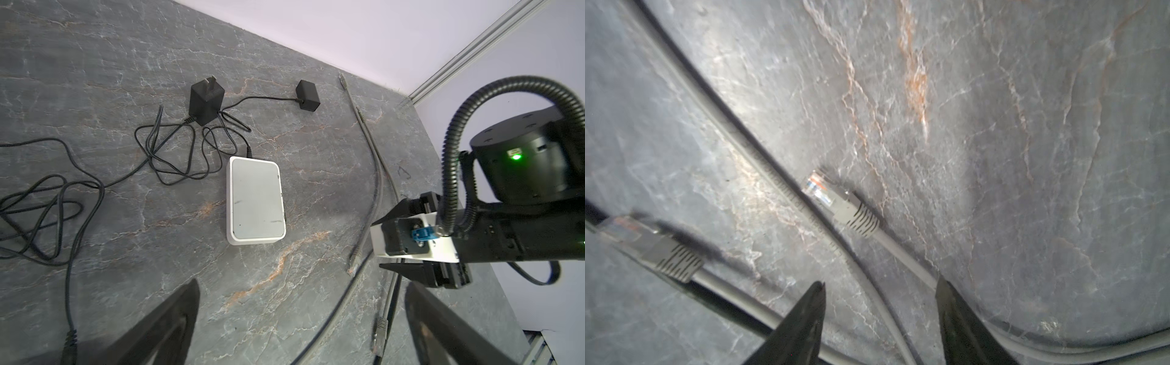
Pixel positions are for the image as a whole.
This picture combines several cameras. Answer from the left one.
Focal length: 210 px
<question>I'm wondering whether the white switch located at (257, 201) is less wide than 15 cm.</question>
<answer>Yes</answer>
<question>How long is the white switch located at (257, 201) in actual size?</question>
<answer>11 cm</answer>
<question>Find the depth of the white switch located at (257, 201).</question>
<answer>26 cm</answer>
